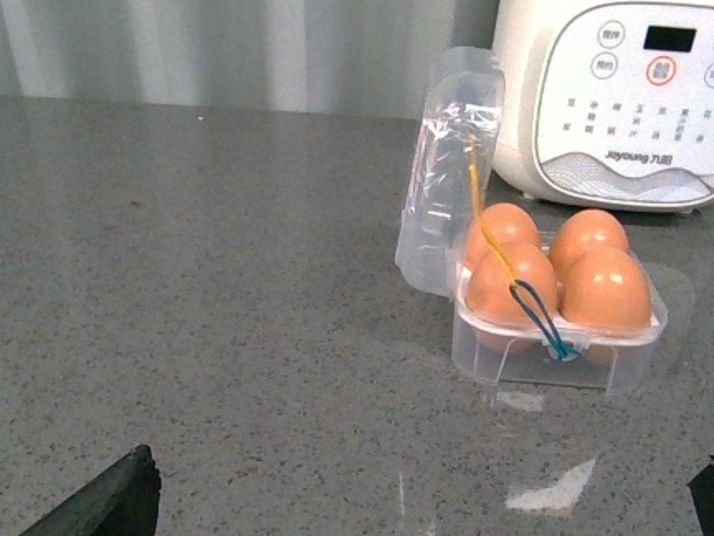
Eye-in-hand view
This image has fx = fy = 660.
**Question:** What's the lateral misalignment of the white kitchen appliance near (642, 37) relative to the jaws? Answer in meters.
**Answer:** Right: 0.169 m.

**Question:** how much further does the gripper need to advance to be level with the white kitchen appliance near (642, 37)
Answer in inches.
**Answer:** Around 15.1 in.

